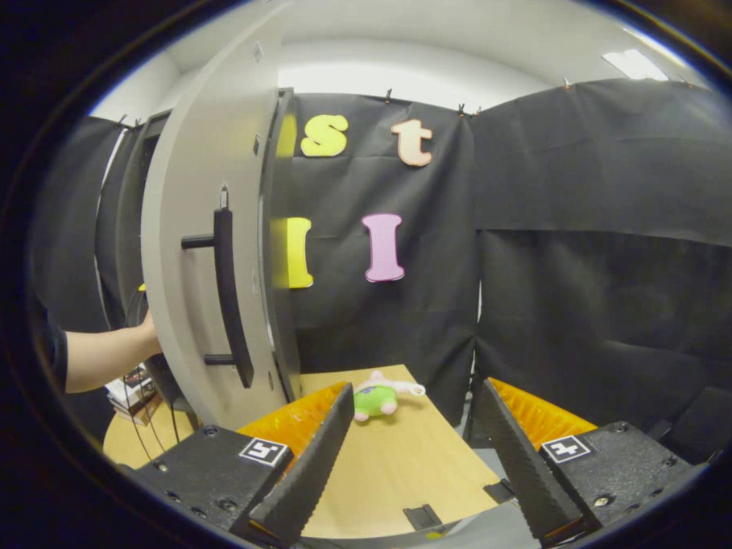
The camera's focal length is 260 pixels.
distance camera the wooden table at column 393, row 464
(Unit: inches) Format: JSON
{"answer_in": 16.0}

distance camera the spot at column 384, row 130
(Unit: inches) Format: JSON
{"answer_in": 42.0}

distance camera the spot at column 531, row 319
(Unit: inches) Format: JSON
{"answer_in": 32.1}

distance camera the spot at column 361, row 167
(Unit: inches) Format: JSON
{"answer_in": 41.7}

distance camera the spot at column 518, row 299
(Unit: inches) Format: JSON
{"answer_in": 34.6}

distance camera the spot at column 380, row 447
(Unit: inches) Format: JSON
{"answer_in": 18.4}

